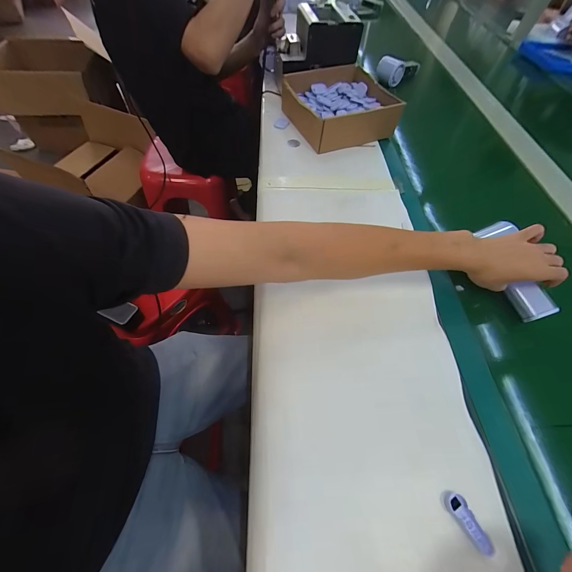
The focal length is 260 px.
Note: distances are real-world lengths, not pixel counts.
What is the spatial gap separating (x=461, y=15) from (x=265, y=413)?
2.67 m

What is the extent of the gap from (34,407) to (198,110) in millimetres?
956

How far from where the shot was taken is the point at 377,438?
1.024 feet

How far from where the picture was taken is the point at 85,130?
1.26 m

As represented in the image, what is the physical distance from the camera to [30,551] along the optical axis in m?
0.34

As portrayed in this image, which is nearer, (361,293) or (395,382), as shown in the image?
(395,382)

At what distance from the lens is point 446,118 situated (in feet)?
4.70

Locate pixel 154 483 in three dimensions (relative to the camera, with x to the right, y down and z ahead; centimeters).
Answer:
(-20.3, 30.5, 40.5)

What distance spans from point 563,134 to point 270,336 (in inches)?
63.40

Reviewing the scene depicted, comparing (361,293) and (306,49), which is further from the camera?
(306,49)

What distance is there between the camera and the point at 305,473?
30.1 centimetres

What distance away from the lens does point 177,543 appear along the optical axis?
1.267ft

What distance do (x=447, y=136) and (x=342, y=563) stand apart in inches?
71.49

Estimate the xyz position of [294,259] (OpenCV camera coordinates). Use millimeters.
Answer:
(9, -28, 280)

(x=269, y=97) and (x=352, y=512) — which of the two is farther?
(x=269, y=97)

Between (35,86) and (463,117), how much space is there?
2.04m

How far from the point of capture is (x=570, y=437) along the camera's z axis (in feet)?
1.34

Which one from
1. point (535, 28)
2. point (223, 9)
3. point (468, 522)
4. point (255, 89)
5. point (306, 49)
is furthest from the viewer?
point (255, 89)

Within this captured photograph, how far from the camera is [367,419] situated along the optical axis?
32.3 cm

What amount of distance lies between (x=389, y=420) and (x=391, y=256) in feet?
0.65

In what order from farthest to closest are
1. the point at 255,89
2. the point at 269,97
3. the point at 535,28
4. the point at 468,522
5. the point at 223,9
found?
the point at 255,89
the point at 535,28
the point at 269,97
the point at 223,9
the point at 468,522

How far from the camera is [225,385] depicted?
496 mm

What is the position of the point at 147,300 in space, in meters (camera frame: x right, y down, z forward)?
(-0.337, 0.034, 0.638)
